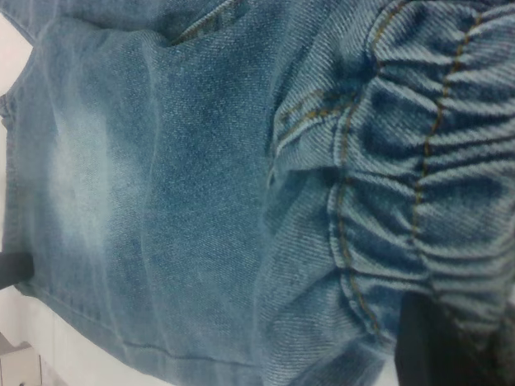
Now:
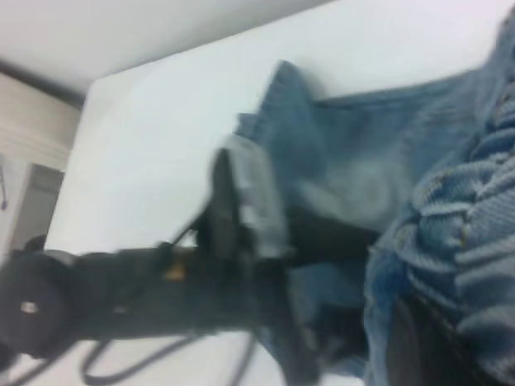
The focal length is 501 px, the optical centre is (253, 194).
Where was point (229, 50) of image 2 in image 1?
out of view
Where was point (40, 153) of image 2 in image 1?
out of view
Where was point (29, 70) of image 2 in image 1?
out of view
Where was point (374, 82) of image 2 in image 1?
out of view
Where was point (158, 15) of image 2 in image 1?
out of view
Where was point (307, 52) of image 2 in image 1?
out of view
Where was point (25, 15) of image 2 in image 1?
out of view
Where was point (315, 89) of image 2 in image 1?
out of view
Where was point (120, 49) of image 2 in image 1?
out of view
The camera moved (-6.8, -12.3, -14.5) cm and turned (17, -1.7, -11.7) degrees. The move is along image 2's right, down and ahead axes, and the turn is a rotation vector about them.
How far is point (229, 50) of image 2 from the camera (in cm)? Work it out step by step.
Same point in image 1: out of view, so can't triangulate
Depth by eye ≈ 66.0 cm
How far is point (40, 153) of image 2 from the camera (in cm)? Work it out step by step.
Same point in image 1: out of view, so can't triangulate
Depth by eye ≈ 109.8 cm
